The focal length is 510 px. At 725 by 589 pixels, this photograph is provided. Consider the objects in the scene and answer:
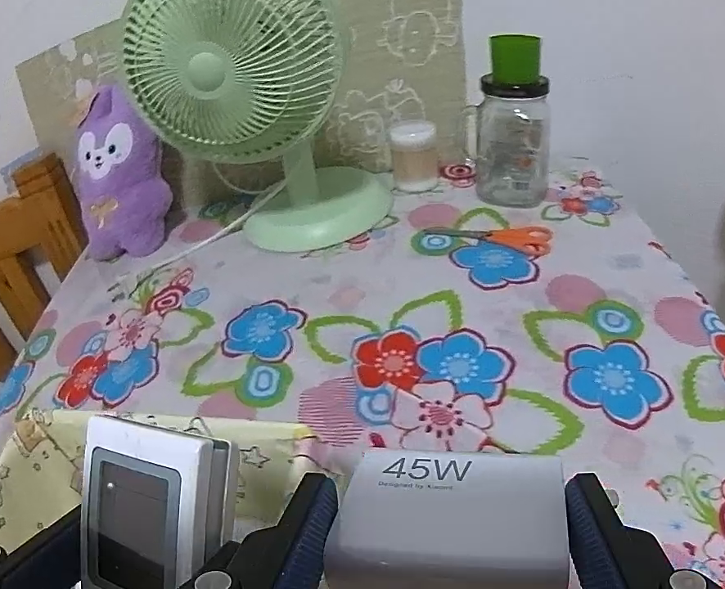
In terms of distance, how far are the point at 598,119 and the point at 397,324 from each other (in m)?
0.441

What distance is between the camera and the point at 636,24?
0.520m

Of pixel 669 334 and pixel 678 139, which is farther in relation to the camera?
pixel 678 139

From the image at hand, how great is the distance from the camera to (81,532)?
0.115m

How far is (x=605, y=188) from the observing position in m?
0.548

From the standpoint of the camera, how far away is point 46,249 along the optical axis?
0.656 meters

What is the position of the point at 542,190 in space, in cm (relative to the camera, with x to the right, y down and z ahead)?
(19.2, -11.8, 51.9)

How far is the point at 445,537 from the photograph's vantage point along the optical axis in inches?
3.99

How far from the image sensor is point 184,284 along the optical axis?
519mm

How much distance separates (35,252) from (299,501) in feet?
2.632

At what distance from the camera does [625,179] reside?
66.0 centimetres

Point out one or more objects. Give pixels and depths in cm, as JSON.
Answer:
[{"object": "flowered tablecloth", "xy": [454, 330], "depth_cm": 39.1}]

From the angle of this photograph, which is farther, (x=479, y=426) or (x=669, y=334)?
(x=669, y=334)

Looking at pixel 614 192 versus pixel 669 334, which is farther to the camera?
pixel 614 192

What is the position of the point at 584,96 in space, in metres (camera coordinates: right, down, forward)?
(0.282, -0.275, 0.590)

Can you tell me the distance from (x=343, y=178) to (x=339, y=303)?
0.215m

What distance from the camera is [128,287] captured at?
53.8 centimetres

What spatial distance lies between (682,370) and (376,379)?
23.1cm
